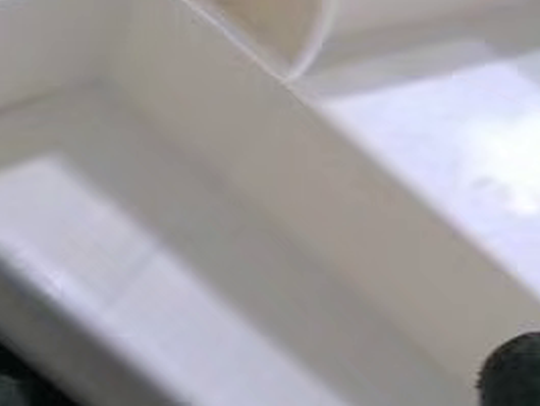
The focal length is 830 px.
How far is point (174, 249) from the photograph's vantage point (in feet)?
0.484

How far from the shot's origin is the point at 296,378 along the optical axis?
0.145 meters

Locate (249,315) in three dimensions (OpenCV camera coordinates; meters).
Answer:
(-0.004, 0.020, 0.148)

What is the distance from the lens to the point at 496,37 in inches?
8.45

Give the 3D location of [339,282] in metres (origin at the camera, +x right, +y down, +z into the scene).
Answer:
(0.013, 0.015, 0.160)

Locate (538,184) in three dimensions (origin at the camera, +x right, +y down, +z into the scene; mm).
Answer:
(62, -4, 199)

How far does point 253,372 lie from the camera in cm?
14.1

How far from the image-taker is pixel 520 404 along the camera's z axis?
8.9 cm

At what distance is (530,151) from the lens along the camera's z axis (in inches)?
8.00

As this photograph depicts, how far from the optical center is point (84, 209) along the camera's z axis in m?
0.143

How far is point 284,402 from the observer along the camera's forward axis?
14.1cm

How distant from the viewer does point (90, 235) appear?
140 millimetres
